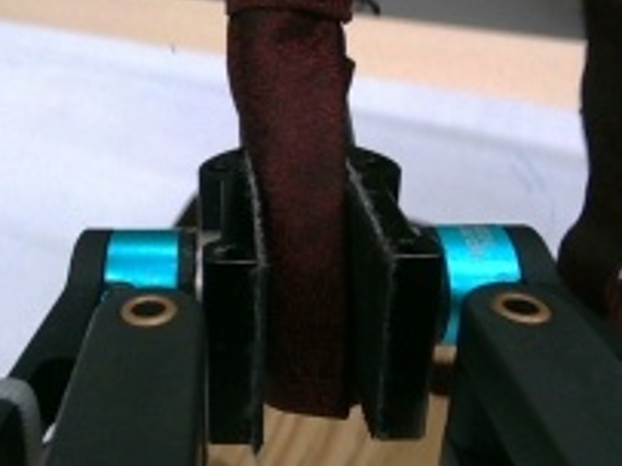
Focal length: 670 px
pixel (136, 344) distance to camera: 6 centimetres
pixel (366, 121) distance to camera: 29 centimetres
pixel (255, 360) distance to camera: 8 centimetres
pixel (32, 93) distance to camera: 34 centimetres
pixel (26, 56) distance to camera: 36 centimetres
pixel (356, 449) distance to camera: 20 centimetres
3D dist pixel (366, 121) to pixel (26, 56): 21 centimetres
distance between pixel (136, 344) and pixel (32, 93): 32 centimetres
